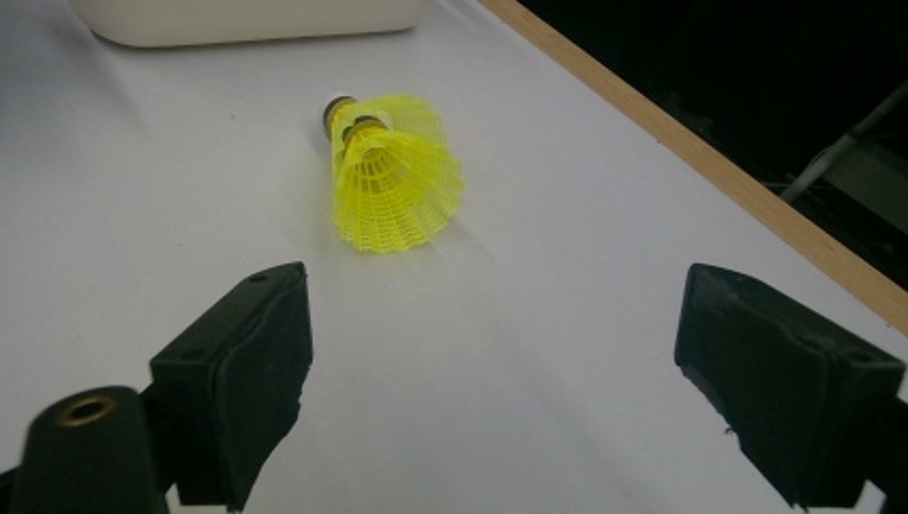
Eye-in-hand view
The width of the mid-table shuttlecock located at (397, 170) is 63 mm.
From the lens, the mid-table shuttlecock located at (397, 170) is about 253 mm away.
